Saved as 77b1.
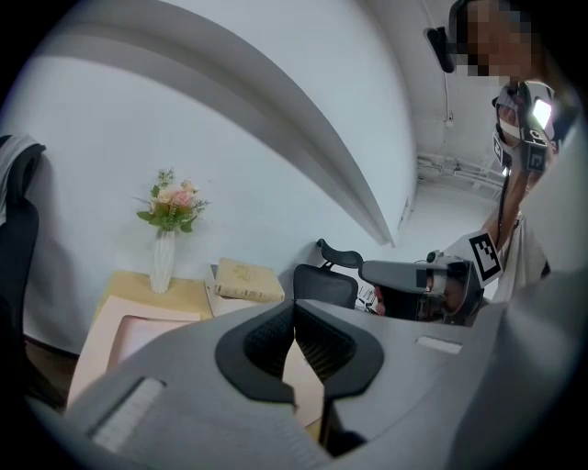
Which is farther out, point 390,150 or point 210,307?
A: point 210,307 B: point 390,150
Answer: B
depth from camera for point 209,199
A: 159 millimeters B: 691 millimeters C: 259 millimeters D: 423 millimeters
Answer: D
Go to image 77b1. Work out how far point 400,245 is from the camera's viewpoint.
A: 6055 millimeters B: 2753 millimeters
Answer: B
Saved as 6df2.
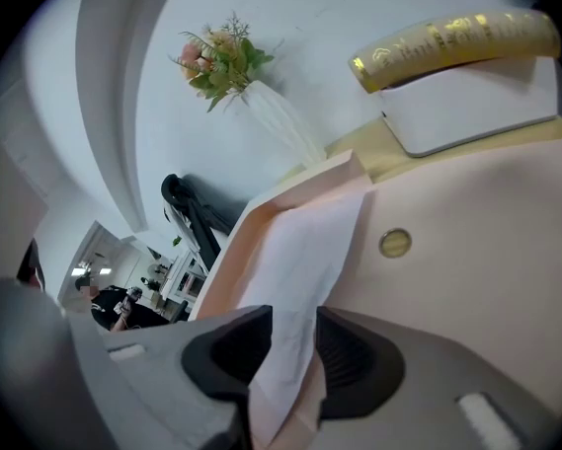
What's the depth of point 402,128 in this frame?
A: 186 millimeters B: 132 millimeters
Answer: B
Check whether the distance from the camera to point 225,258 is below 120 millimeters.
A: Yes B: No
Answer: B
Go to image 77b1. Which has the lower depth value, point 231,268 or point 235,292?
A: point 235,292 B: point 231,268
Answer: A
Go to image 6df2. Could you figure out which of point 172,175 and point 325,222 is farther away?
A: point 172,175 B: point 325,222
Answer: A
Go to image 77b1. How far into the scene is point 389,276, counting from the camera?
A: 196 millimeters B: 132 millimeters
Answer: B
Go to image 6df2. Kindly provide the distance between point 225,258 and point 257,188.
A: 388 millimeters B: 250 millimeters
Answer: A
